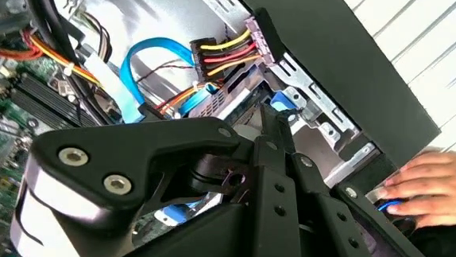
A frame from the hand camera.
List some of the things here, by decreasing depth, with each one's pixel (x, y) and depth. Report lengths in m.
1. black heat sink: [35, 97], 0.308 m
2. black power connector: [202, 68], 0.176 m

